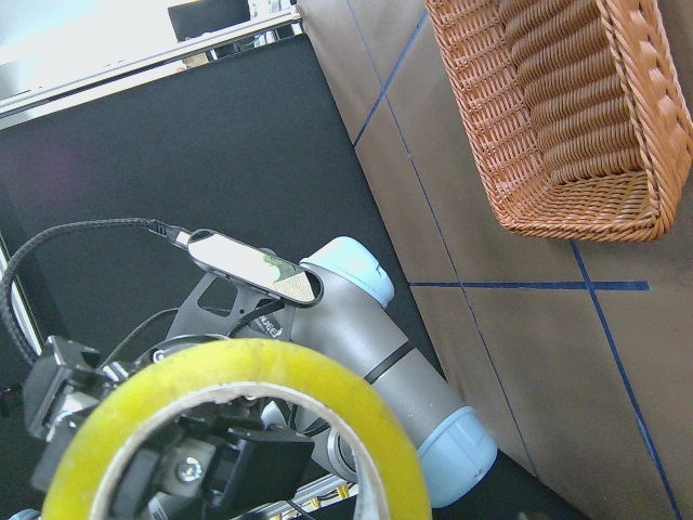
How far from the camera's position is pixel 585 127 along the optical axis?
1.496 ft

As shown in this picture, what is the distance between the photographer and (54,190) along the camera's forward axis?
50.50 inches

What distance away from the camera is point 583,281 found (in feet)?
1.873

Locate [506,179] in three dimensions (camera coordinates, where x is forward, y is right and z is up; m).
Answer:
(0.550, 0.174, 0.087)

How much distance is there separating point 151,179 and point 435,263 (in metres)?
0.778

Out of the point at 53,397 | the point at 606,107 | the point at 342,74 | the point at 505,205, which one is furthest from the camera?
the point at 342,74

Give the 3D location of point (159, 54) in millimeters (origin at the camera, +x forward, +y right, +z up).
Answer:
(1273, -479, 518)

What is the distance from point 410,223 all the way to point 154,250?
667 millimetres

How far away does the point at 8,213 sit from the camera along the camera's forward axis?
1264 mm

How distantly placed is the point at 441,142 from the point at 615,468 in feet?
1.717

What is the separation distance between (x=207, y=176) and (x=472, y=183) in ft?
2.683

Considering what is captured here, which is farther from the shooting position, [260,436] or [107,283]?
[107,283]

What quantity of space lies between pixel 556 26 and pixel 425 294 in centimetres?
84.5

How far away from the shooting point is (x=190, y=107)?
1.325 m

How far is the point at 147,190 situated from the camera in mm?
1312

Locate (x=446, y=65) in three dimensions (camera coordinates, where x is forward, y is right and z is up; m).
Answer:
(0.538, 0.106, 0.207)

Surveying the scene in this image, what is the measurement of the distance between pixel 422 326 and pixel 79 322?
0.895m

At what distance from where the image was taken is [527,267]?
0.681m

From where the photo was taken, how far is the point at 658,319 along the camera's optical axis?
0.473 m

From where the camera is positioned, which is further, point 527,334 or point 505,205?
point 527,334

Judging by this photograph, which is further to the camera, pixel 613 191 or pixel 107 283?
pixel 107 283

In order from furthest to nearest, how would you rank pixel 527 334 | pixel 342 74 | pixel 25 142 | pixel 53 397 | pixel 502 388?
pixel 25 142 → pixel 342 74 → pixel 502 388 → pixel 527 334 → pixel 53 397

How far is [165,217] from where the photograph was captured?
1316 millimetres
